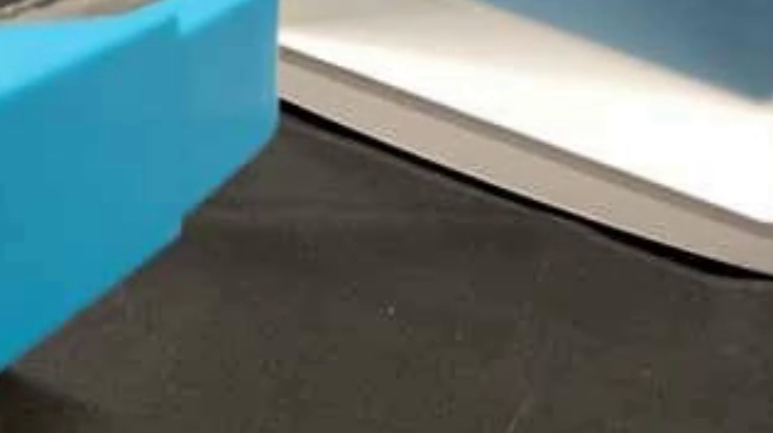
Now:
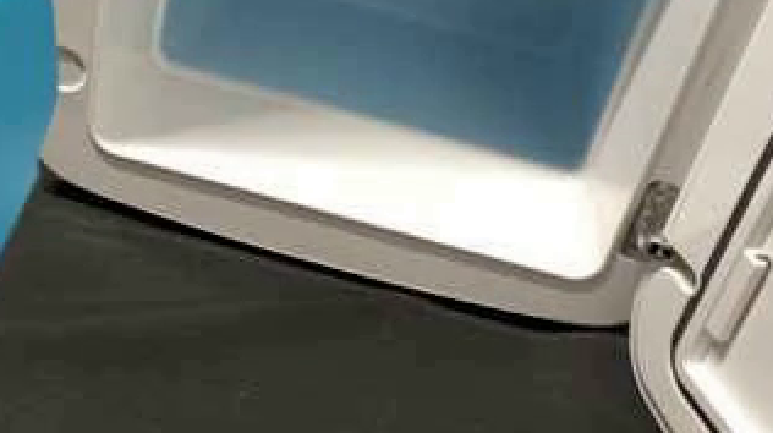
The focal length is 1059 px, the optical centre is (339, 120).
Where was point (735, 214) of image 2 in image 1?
out of view
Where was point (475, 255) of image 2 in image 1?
[653, 186]
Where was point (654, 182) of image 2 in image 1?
out of view
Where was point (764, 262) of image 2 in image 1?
out of view
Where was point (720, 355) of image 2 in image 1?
out of view
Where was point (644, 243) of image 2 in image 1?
out of view
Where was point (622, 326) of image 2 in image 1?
out of view
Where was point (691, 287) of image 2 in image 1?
out of view
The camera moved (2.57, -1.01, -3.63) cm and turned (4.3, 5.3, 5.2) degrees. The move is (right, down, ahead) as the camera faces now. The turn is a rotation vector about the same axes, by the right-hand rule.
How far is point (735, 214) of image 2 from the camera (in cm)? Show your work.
In image 1: out of view, so can't triangulate
Estimated depth ~ 36.3 cm
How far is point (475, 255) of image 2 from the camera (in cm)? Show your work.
In image 1: (653, 186)
Lens distortion: small
With the camera's turn undone = (653, 186) rotated by (-4.3, -5.3, -5.2) degrees = (559, 240)
Shift in x = 559 - 475 = 84 px
Pixels from centre = 559 - 339 = 220 px
Depth = (focal length * move right - pixels from centre * move ahead) / shift = (1059 * 2.57 - 220 * (-3.63)) / 84 = (2721.63 - (-798.6)) / 84 = 3520.23 / 84 = 41.9 cm
